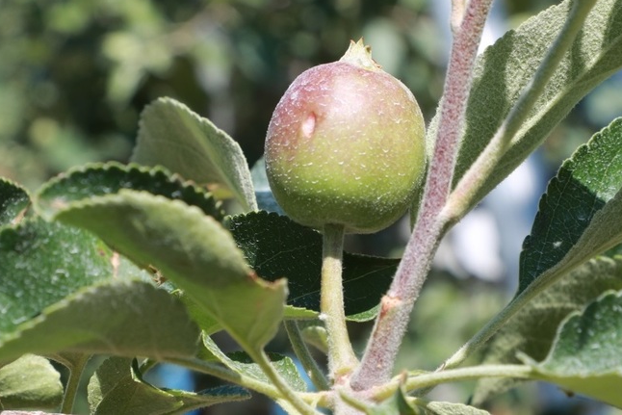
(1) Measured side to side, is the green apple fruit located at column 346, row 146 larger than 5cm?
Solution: No
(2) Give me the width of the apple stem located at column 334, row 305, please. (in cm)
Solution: About 0.3cm
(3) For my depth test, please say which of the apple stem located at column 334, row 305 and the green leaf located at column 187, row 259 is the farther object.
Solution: The apple stem
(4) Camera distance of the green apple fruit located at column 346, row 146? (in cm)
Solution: About 24.4cm
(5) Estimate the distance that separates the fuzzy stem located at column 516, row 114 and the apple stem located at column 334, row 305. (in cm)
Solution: About 4.1cm
